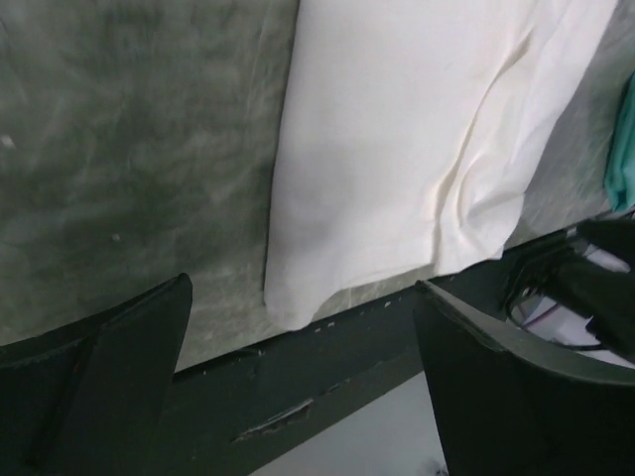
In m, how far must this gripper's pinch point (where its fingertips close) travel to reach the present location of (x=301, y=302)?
0.048

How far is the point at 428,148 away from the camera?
0.214 metres

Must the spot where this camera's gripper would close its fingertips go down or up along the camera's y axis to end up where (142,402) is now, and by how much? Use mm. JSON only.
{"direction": "down", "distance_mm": 28}

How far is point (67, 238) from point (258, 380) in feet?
0.454

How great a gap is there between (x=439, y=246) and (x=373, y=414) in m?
0.200

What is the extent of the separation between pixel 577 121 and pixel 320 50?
0.285 meters

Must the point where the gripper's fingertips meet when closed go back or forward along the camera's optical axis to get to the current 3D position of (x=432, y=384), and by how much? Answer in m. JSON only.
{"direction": "back", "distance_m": 0.028}

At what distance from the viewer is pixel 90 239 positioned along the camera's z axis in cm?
13.5

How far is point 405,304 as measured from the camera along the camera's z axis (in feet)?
0.974

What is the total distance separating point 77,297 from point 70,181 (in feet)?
0.149

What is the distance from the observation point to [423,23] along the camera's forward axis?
0.170m

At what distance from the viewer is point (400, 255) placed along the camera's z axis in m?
0.247

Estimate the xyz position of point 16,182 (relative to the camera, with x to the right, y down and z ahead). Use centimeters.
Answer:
(-8.9, -1.7, 11.4)

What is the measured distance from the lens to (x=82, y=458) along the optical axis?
0.082 meters

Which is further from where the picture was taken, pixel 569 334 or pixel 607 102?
pixel 569 334

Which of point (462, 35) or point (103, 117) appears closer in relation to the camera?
point (103, 117)

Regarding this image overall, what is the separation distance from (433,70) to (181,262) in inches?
5.82

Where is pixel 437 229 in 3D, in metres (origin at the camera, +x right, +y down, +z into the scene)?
(0.078, -0.007, 0.250)

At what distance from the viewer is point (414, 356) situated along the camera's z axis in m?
0.350

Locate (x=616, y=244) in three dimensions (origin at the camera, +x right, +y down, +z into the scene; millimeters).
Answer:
(198, 3, 253)

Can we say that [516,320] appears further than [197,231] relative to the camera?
Yes

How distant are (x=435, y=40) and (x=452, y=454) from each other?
169 millimetres

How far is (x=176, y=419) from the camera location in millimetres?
202

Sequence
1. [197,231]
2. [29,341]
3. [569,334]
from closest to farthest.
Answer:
1. [29,341]
2. [197,231]
3. [569,334]

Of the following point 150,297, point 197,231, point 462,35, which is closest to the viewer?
point 150,297

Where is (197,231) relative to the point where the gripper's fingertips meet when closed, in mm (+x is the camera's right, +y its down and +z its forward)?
(-43, -21, 10)

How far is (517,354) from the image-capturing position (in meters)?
0.078
